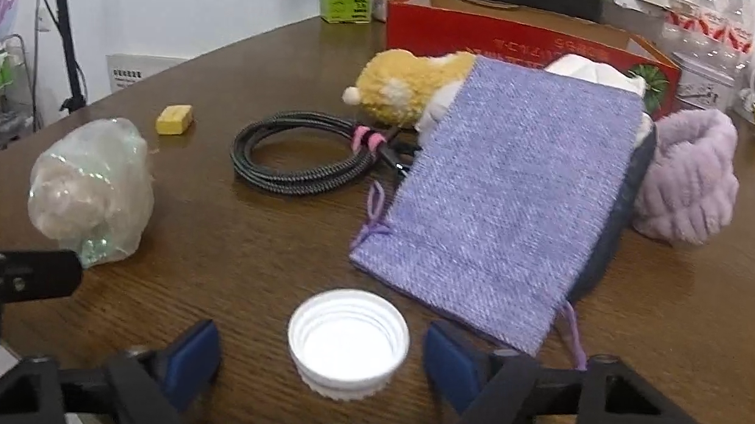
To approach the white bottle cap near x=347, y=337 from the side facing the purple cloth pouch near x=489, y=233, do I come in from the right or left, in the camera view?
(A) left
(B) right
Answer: (B)
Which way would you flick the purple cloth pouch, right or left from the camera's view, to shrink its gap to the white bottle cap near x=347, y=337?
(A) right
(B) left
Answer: (B)
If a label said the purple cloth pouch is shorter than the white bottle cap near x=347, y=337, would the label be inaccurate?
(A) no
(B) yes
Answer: (B)
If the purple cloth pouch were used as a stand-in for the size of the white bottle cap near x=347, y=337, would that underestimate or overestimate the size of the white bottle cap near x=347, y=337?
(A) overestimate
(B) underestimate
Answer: (A)
